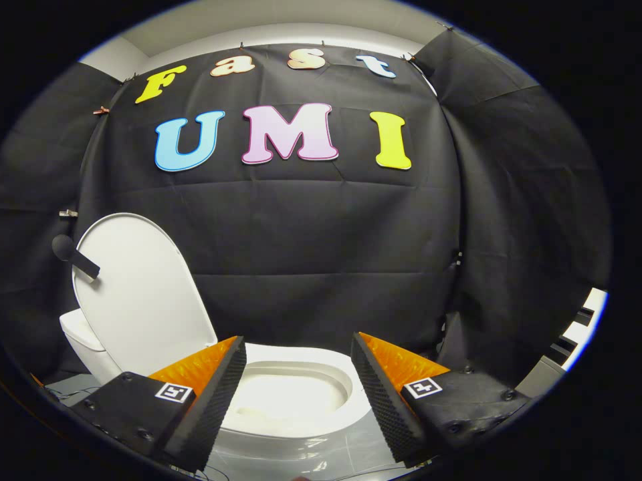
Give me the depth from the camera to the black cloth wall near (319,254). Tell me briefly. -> Approximately 0.788 metres.
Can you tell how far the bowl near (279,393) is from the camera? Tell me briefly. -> Around 0.440 metres.
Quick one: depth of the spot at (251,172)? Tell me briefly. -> Estimated at 0.746 metres.
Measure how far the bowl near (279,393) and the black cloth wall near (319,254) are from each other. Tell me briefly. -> Around 0.548 metres.
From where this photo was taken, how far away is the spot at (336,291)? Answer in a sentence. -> That's 0.802 metres.
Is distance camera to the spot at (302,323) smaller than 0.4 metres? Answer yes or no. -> No
